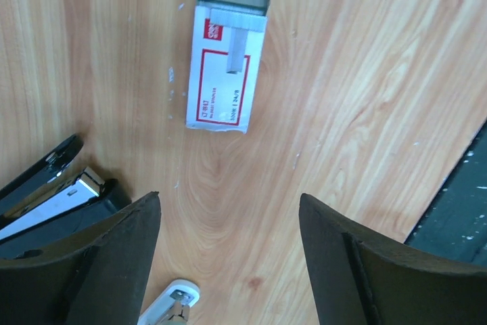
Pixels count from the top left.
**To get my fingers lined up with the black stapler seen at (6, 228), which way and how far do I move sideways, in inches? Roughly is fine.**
left 6 in

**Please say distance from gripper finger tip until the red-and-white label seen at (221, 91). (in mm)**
65 mm

